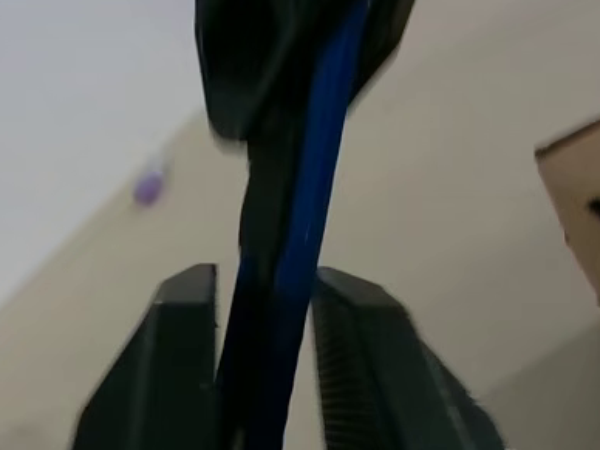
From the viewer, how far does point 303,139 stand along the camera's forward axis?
86 mm

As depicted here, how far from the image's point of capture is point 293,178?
0.285ft

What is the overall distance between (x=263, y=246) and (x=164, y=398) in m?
0.033

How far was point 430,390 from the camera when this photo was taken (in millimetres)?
68

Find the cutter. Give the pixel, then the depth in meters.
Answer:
(310,184), 0.087 meters

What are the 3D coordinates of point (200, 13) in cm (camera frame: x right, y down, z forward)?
(-1.6, -3.3, 9.6)

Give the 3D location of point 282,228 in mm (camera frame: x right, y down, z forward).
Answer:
(-3, 0, 88)

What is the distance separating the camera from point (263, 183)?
0.304 feet

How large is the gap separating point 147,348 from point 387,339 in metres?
0.028

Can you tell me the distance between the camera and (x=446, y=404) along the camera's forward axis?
0.218 ft

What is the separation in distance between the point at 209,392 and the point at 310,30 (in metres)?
0.049

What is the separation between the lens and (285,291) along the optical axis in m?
0.088

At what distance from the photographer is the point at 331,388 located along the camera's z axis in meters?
0.083

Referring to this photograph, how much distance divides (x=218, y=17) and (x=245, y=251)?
0.118ft

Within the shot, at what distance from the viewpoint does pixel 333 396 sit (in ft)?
0.268
